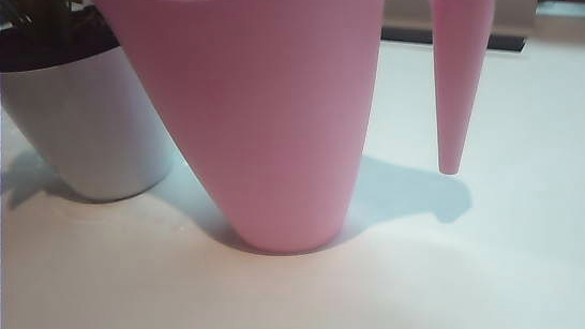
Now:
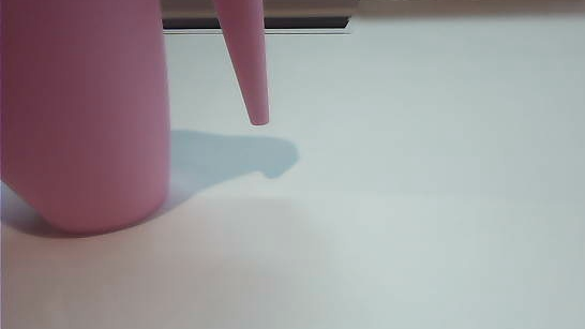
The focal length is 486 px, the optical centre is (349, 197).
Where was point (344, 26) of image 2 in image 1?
[520, 49]
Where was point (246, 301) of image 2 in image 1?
out of view
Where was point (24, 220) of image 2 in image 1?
[213, 226]
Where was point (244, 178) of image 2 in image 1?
[415, 218]
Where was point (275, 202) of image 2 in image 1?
[448, 252]
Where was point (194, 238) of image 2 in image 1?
[367, 278]
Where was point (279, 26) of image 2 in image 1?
hidden
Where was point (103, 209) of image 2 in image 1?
[288, 235]
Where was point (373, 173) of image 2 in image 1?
[555, 236]
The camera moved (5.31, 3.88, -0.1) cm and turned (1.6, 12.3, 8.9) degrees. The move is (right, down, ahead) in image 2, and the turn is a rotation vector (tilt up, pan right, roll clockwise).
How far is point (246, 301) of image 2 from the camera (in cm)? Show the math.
In image 1: out of view, so can't triangulate
Depth ≈ 27.2 cm
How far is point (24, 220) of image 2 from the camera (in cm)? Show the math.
In image 1: (213, 226)
Lens distortion: small
Corrected for the turn = (213, 226) rotated by (-1.6, -12.3, -8.9) degrees = (99, 274)
Shift in x = 99 - 24 = 75 px
Pixels from centre = 99 - 349 = -250 px
Depth = (focal length * move right - pixels from centre * move ahead) / shift = (486 * 5.31 - (-250) * (-0.1)) / 75 = (2580.66 - 25) / 75 = 2555.66 / 75 = 34.1 cm
